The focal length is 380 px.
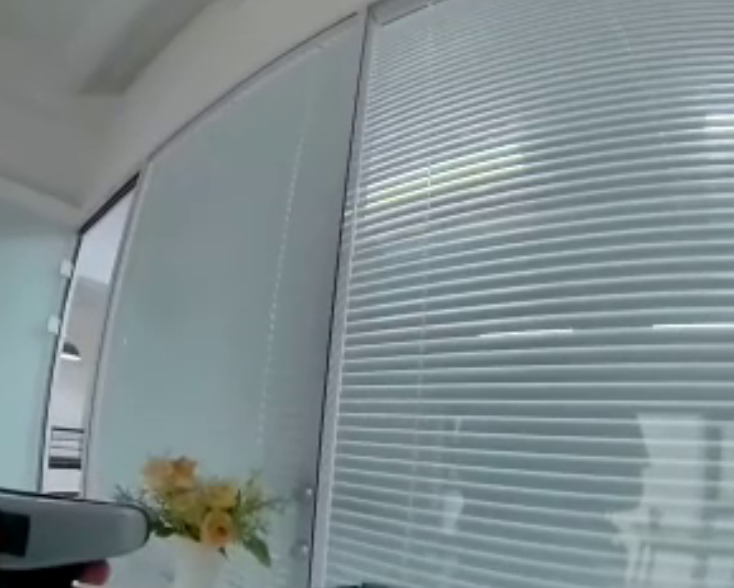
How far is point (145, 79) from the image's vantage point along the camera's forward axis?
83.60 inches

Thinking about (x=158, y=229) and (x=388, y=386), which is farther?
(x=158, y=229)

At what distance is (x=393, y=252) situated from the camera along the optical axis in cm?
66.3

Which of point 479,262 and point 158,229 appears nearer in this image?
point 479,262

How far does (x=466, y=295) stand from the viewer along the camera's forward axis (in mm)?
561

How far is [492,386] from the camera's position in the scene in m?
0.489

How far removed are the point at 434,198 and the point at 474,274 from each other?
16.7 centimetres

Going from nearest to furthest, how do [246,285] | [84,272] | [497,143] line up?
1. [497,143]
2. [246,285]
3. [84,272]

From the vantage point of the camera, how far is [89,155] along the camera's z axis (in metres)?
2.138

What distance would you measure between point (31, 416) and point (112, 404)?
3.290ft

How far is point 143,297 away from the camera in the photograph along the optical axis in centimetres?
115.4

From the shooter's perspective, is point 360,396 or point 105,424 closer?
point 360,396

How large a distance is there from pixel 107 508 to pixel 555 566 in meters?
0.477

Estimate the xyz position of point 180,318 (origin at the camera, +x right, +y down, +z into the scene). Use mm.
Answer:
(-494, 48, 978)

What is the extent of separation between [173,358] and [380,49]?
924 millimetres

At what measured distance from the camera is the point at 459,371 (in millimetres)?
523

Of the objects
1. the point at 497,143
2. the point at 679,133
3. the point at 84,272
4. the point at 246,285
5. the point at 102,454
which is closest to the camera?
the point at 679,133

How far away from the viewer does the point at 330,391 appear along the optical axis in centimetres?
63.0

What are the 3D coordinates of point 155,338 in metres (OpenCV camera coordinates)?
(-0.604, 0.103, 1.027)

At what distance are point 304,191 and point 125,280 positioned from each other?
0.856 meters

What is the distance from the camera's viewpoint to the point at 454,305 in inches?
22.28

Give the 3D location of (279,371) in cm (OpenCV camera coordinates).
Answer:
(-16.9, 14.3, 71.4)

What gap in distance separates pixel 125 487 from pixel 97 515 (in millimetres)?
1086
